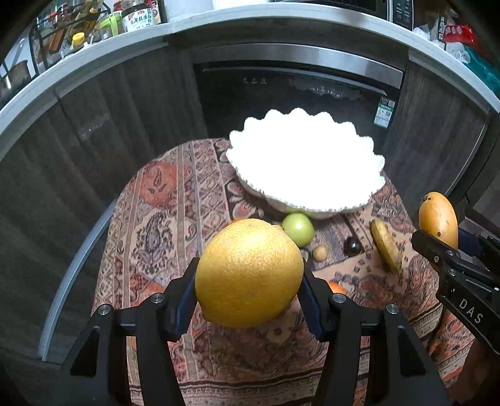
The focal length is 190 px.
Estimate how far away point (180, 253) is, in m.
0.278
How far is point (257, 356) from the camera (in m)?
0.183
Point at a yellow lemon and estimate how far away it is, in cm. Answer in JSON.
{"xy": [250, 268], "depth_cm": 7.7}
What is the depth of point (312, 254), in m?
0.260
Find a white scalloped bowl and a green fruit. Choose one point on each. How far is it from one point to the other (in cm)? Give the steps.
White scalloped bowl: pixel (311, 165), depth: about 36.3 cm
Green fruit: pixel (297, 226), depth: about 24.6 cm
Difference across the image: about 12.9 cm
Depth difference = 36.3 - 24.6 = 11.7 cm
Distance = sqrt(difference across the image^2 + depth difference^2) = sqrt(12.9^2 + 11.7^2) = 17.4 cm
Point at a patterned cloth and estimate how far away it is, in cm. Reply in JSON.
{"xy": [186, 195], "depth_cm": 34.9}
